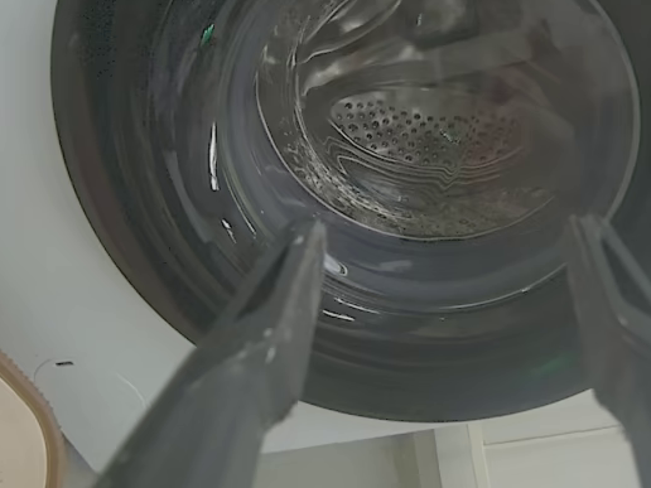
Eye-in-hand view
1. I need to know which of the spot at (448, 235) and the spot at (546, 135) is farther from the camera.
The spot at (448, 235).
2. In this image, which is closer: the spot at (167, 144) or the spot at (295, 481)?
The spot at (167, 144).
3. Please report the distance between the lens and the spot at (434, 184). Round it.
52 centimeters.
4. How far off is the spot at (167, 144) from the spot at (637, 15)? Round it.
33 centimeters.
5. what depth is the spot at (637, 15) at
Round it.
35 centimeters.
